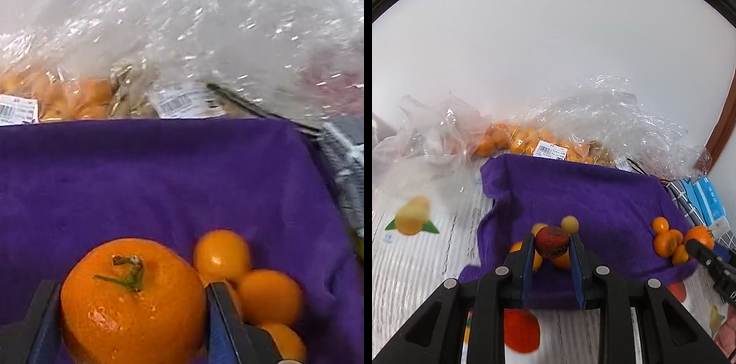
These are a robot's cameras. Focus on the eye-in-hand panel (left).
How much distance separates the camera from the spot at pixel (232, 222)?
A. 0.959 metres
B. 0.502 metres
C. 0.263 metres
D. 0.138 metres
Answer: C.
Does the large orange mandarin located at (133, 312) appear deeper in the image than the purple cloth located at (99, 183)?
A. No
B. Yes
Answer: A.
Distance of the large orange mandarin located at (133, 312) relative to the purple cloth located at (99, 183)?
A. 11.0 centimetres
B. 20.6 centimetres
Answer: B.
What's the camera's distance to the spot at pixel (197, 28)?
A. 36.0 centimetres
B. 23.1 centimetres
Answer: A.
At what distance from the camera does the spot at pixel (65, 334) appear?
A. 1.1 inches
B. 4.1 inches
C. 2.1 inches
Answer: B.
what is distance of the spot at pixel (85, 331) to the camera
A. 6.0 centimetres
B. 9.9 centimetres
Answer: B.
